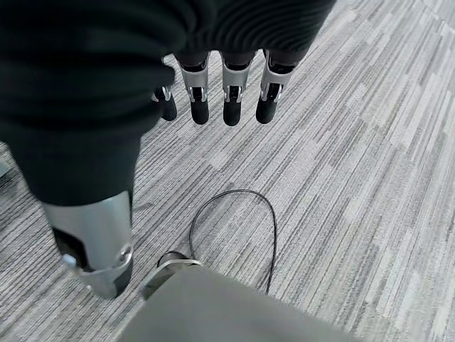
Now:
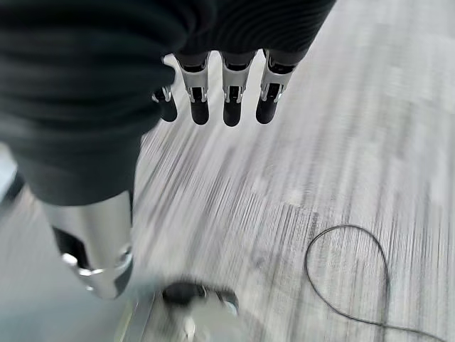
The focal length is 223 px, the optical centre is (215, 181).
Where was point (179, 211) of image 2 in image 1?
hidden
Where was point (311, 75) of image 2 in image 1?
hidden
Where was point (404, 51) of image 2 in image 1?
[376, 77]
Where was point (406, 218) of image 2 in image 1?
[315, 220]
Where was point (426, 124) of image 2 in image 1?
[367, 145]
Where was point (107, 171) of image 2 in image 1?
on the gripper
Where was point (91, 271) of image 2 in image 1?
on the gripper
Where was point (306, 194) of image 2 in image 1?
[231, 162]
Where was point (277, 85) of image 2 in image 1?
on the gripper
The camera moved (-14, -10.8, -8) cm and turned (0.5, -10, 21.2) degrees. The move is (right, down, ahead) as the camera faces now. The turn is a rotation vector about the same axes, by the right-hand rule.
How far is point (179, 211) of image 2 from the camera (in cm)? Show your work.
Match in image 1: hidden, so can't triangulate
Depth by eye: about 63.3 cm
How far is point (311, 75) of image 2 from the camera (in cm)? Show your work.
Match in image 1: hidden, so can't triangulate
Depth by eye: about 76.6 cm
